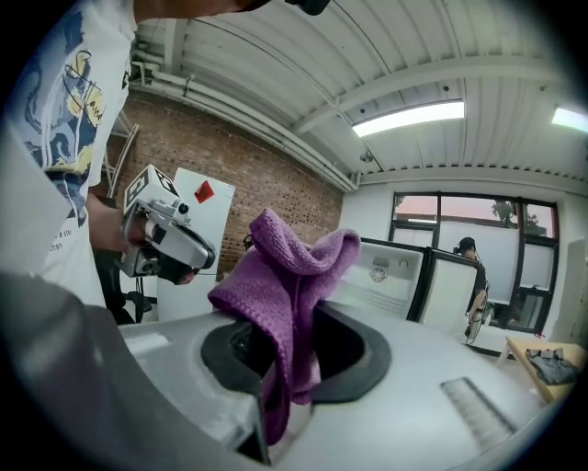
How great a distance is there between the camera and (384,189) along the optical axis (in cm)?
234.0

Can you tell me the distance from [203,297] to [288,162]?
205.2 cm

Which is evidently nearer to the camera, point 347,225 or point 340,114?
point 340,114

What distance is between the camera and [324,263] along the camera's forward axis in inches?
3.83

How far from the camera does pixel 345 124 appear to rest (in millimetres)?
1480

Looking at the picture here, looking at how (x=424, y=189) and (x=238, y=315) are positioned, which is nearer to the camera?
(x=238, y=315)

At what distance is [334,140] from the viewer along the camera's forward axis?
72.53 inches

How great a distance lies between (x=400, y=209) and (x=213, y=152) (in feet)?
10.247

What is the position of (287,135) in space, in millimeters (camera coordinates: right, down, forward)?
(-141, -1196, 1515)

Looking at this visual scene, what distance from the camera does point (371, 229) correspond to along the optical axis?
2.461 meters

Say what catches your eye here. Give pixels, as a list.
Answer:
- fridge [387, 275]
- cloth [288, 271]

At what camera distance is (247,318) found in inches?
2.87

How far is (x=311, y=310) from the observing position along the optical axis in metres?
0.098

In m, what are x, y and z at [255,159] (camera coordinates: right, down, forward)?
(-0.569, -0.967, 1.685)

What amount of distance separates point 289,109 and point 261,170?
0.896 metres

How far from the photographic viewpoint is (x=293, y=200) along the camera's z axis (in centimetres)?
217.3

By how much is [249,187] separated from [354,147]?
1690 mm

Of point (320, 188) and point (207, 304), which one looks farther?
point (320, 188)
